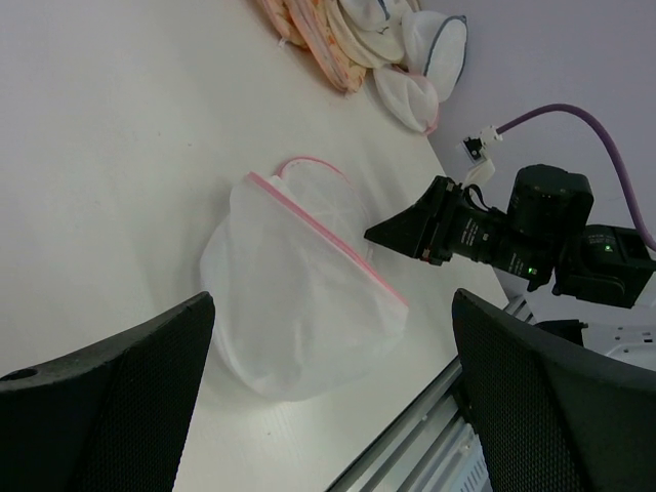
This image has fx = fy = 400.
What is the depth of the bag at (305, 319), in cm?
33.2
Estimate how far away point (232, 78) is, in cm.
47.4
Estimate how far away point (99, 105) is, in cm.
34.2
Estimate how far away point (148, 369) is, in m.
0.096
